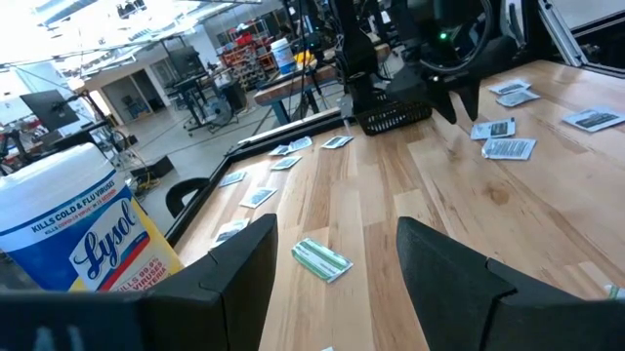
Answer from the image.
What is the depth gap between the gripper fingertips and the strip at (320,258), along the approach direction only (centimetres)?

21.7

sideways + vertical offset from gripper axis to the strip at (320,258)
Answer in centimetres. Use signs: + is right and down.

[-0.4, 15.8]

